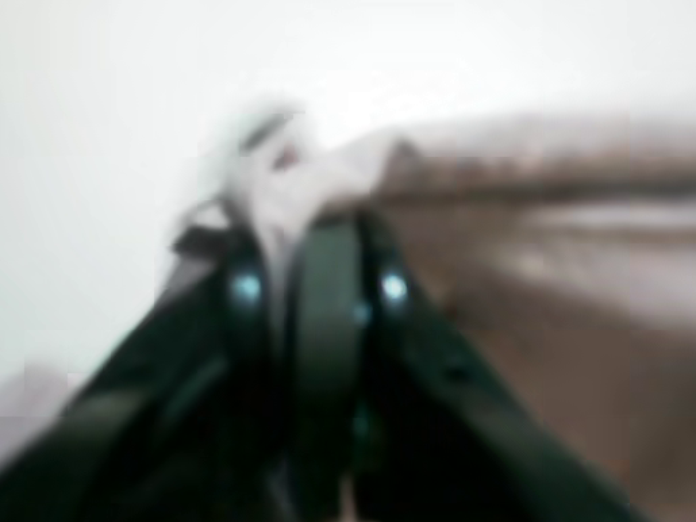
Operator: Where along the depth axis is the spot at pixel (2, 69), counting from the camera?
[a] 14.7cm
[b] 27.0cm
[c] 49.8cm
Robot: b
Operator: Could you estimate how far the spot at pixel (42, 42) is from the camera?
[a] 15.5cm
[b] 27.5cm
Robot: b
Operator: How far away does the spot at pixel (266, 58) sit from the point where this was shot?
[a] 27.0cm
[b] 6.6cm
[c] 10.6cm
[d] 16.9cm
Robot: a
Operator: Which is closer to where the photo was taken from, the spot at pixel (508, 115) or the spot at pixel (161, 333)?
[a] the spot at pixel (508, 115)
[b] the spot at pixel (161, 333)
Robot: b
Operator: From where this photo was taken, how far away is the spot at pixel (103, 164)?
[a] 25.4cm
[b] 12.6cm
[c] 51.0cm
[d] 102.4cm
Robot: a
